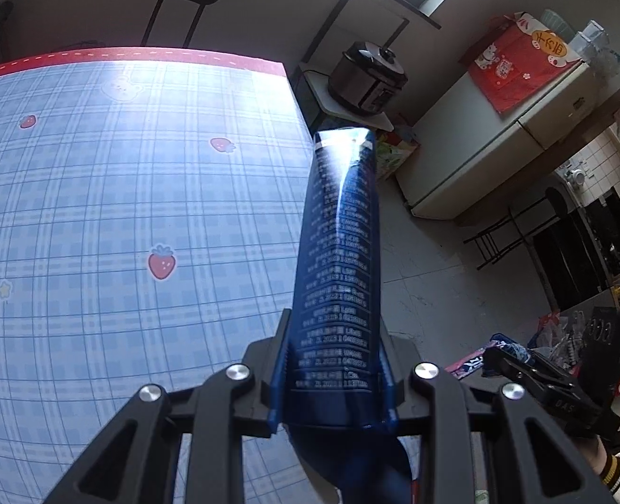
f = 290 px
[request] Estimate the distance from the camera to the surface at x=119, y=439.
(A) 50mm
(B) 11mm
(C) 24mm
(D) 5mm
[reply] (A)
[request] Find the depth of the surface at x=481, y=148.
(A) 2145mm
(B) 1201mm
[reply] (B)
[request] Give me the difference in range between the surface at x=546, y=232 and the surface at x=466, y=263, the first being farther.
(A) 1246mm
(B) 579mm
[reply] (B)
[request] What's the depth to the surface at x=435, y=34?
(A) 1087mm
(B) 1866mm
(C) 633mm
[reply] (A)
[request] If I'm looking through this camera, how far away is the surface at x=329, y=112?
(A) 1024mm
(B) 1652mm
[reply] (A)
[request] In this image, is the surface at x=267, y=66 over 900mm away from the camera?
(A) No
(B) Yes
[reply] (A)
